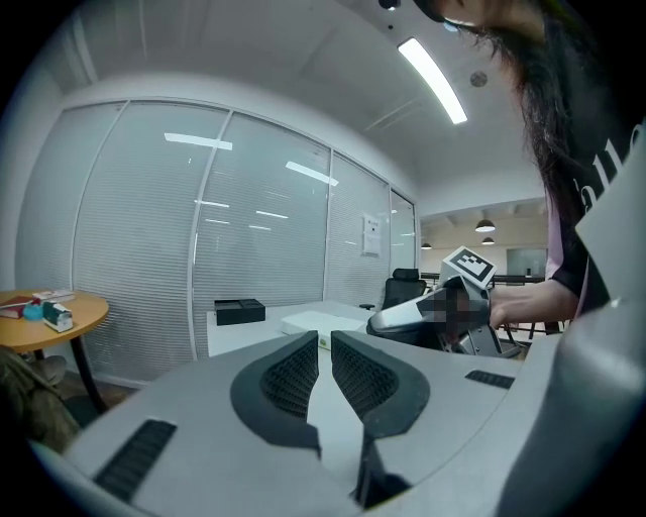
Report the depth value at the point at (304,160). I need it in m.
around 1.269 metres
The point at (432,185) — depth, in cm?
around 230.3 centimetres
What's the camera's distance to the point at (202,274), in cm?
around 84.6 centimetres
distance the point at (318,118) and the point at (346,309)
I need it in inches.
around 77.7 inches
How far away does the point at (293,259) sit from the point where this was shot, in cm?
around 121.4 centimetres
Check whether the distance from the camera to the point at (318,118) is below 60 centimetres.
no
